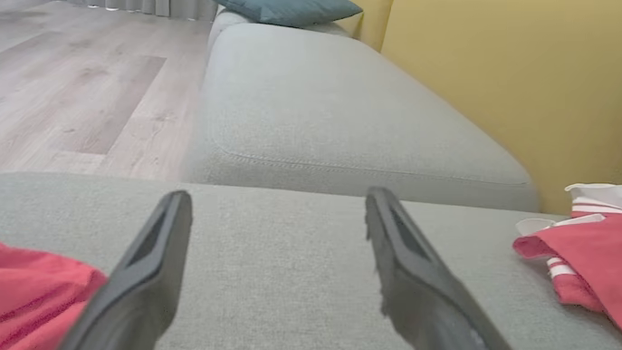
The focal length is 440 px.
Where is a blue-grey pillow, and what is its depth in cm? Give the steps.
Location: (289, 3)
Edges: (217, 3), (352, 3)
Size in pixels = 352 - 217 = 135 px
Physical size ≈ 54.1 cm
Distance = focal length · physical size / size in pixels = 440 · 54.1 / 135 = 176.3 cm
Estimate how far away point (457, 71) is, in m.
1.071
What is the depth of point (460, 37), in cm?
107.8
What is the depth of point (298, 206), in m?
0.439
